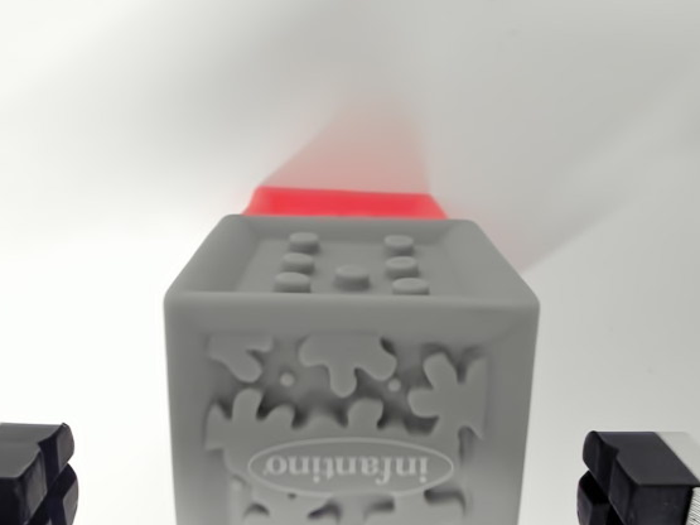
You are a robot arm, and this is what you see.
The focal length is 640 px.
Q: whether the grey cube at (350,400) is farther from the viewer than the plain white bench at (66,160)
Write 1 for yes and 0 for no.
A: 0
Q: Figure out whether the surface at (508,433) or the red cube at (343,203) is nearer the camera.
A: The surface at (508,433)
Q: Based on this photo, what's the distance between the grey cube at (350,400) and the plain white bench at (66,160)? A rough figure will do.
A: 14 cm
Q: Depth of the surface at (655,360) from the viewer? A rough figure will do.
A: 21 cm
